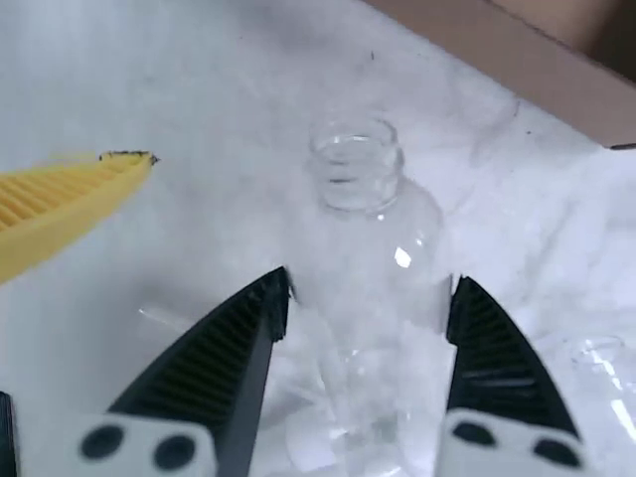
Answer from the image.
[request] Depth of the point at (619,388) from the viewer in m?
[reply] ~0.18 m
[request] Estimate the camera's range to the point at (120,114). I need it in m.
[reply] ~0.18 m
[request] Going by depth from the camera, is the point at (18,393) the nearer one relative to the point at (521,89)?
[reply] No
